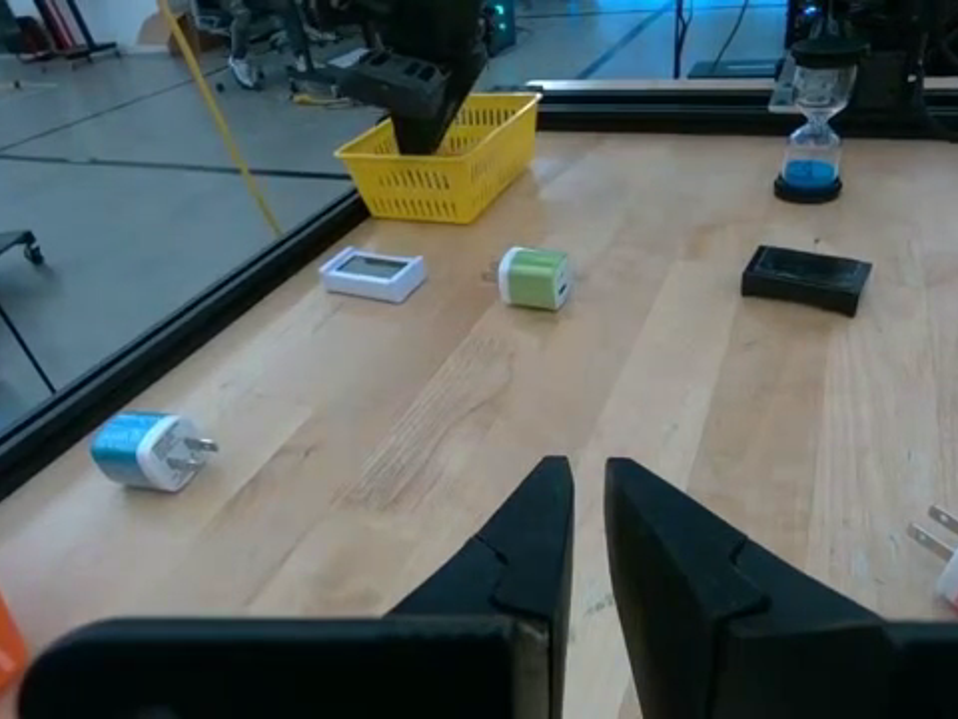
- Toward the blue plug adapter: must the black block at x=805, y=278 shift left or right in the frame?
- left
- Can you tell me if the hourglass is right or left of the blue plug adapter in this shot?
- right
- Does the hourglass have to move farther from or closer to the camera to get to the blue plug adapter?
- closer
